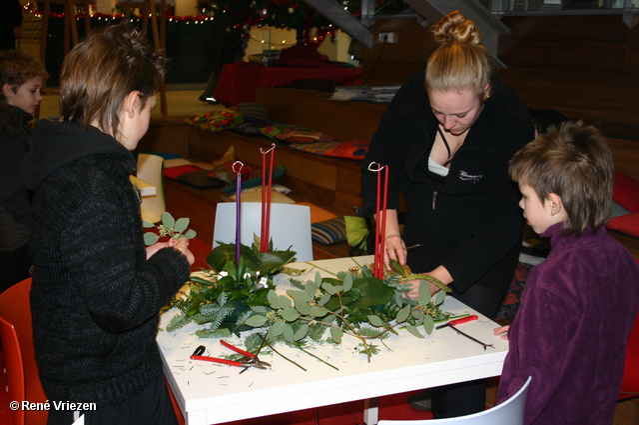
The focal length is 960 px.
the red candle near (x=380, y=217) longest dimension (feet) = 0.9
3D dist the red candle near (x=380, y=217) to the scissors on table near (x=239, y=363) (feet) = 1.9
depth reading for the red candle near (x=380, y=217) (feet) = 7.9
